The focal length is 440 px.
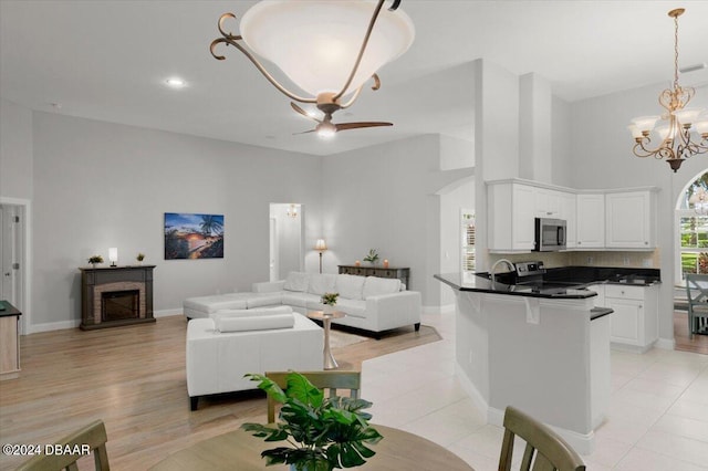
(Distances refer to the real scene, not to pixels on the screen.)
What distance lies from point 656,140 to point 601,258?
67.4 inches

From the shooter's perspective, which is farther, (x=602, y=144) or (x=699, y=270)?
(x=699, y=270)

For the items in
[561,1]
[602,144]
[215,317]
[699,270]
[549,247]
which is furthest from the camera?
[699,270]

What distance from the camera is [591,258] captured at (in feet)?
20.9

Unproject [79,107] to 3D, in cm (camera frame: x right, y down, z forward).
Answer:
(-421, -196, 675)

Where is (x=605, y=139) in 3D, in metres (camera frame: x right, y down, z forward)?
(3.54, -1.35, 6.20)

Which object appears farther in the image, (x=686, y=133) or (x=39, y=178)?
(x=39, y=178)

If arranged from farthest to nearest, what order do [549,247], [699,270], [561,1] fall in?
[699,270], [549,247], [561,1]

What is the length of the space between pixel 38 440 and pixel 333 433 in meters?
3.46

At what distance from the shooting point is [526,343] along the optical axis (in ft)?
11.0

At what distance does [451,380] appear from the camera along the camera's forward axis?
4578mm

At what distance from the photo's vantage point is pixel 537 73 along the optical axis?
529 cm

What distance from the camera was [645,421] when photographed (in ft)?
11.5

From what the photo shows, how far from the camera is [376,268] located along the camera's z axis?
8.91 meters

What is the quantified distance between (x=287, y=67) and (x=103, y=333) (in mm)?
6776

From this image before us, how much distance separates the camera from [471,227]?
30.5 ft

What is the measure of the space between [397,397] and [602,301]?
3254 mm

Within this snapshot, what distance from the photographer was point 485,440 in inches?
128

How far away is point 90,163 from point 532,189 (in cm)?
696

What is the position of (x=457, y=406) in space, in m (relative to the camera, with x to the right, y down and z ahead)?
(0.92, 1.52, 3.91)

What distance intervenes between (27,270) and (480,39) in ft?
23.4

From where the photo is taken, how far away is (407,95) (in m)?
6.13

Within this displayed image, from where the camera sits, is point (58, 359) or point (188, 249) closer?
point (58, 359)
